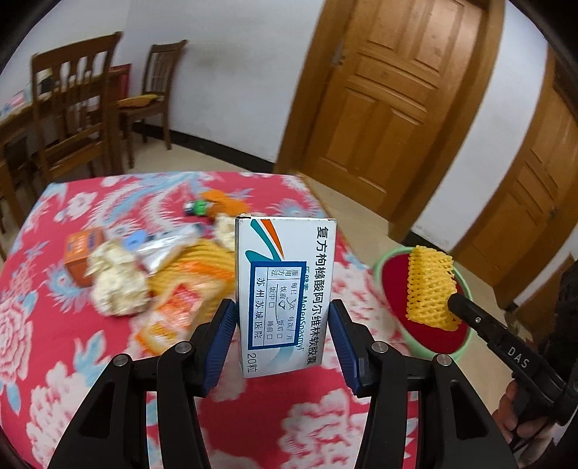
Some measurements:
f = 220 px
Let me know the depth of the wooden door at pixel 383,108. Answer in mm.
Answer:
1123 millimeters, roughly.
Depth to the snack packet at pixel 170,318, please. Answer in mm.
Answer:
The depth is 164 millimeters.
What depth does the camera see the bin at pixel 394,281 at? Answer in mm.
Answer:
That's 407 millimeters.
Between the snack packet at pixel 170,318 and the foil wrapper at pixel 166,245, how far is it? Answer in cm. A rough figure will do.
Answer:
Best guess: 8 centimeters.
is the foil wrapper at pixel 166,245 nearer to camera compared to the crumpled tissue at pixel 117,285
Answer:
Nope
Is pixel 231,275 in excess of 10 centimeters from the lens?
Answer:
Yep
